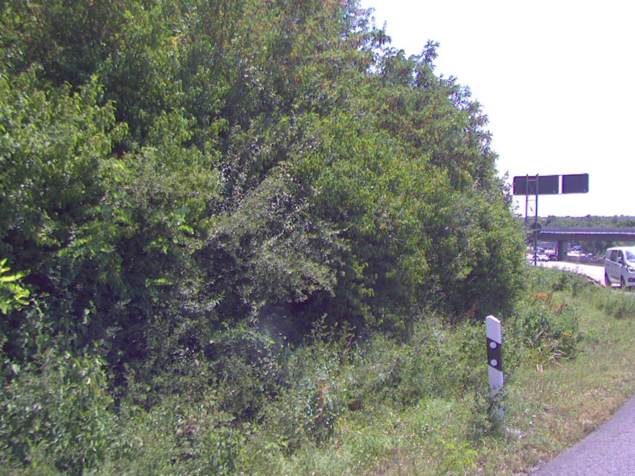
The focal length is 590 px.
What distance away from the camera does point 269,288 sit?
6742 millimetres

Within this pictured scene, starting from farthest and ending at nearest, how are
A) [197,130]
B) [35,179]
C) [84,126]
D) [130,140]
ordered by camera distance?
[197,130]
[130,140]
[84,126]
[35,179]

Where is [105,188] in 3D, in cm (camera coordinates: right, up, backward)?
(-221, 50, -594)

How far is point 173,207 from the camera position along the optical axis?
650cm

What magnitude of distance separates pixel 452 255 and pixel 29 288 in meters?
8.86

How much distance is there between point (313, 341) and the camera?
7873 millimetres

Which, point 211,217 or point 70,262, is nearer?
point 70,262

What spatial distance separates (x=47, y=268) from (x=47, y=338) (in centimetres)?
83

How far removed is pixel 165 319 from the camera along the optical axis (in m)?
5.83

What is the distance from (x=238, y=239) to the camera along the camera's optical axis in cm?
737

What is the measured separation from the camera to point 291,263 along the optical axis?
6820 mm

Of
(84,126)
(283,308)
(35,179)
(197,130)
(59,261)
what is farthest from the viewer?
(283,308)

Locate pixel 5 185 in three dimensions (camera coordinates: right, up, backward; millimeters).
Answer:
(-2883, 474, -5180)

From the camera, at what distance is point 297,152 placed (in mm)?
8958

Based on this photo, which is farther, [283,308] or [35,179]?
[283,308]

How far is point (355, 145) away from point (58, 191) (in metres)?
5.00

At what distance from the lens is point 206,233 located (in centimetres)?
723

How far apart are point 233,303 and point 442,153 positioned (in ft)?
27.3

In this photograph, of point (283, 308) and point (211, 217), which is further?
point (283, 308)

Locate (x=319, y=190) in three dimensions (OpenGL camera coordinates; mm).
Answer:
(7, 637, -8253)

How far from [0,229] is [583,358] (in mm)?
9823

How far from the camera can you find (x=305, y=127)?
9.32m

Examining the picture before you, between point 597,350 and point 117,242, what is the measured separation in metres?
9.92
